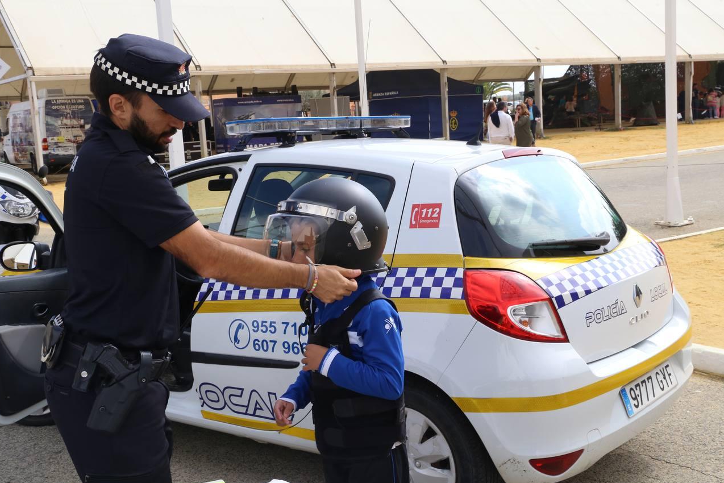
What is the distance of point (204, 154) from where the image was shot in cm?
2223

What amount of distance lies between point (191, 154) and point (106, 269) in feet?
82.1

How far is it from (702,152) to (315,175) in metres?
20.1

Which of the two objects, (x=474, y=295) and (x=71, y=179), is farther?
(x=474, y=295)

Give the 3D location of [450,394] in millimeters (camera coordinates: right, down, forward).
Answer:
(356, 610, 3047)

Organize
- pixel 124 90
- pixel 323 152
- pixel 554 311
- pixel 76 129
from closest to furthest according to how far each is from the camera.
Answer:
1. pixel 124 90
2. pixel 554 311
3. pixel 323 152
4. pixel 76 129

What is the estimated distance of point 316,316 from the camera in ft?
8.64

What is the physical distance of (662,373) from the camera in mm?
3444

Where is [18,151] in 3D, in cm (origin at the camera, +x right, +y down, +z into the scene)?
(-1081, -283, 2409)

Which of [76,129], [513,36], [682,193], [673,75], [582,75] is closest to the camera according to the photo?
[673,75]

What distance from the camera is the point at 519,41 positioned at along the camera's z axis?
87.4 ft

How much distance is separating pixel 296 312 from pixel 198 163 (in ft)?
4.27

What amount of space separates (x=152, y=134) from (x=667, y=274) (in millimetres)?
2642

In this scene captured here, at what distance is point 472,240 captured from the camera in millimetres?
3162

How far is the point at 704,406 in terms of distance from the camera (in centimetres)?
451

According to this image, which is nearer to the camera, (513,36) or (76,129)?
(76,129)

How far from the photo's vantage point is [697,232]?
9.66 m

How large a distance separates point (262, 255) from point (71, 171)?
24.1 inches

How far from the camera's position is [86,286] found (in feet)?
7.17

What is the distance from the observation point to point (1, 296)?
3.48m

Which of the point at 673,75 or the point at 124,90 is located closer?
the point at 124,90

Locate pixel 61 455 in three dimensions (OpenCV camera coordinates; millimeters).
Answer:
(-1741, 1240, 4427)

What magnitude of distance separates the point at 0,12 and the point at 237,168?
17.9 m
